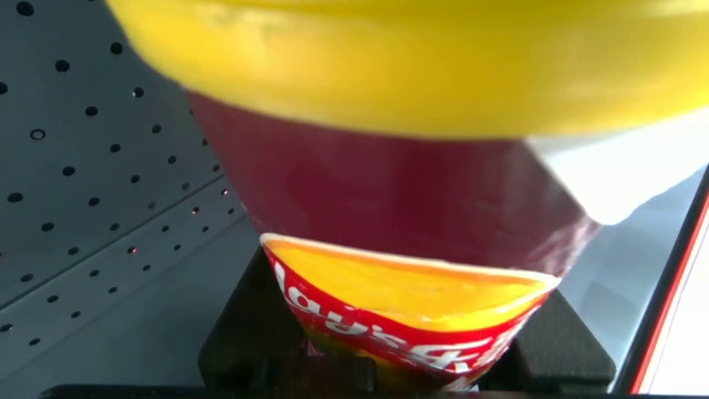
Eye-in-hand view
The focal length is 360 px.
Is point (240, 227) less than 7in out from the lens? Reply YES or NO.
NO
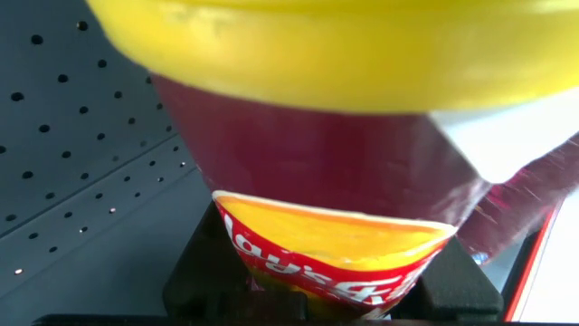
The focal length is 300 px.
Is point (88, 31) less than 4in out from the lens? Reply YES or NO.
NO
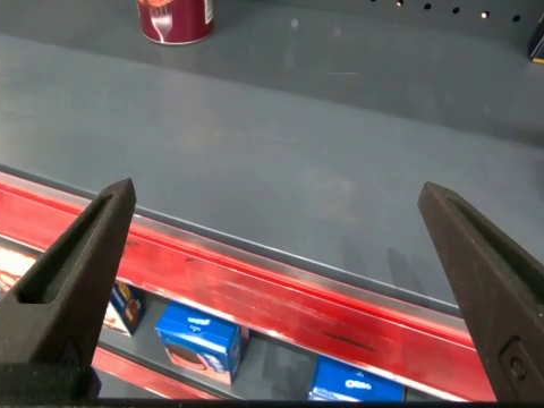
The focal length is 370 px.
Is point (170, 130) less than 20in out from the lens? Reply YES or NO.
YES
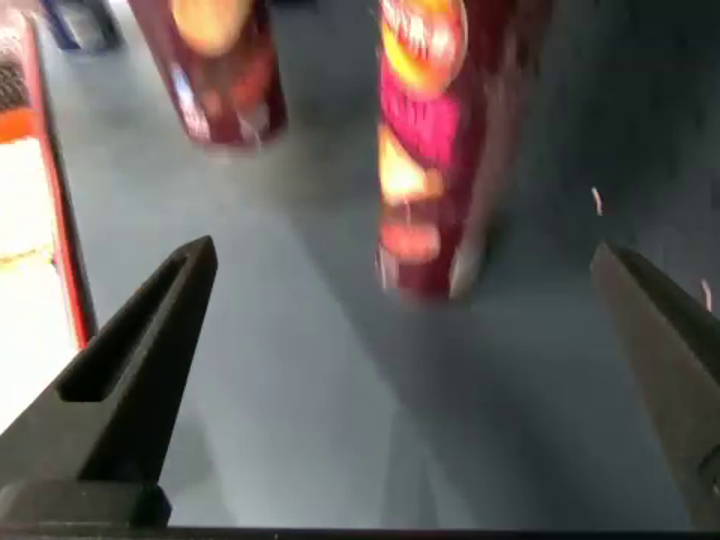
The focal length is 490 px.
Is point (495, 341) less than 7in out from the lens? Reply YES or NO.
NO
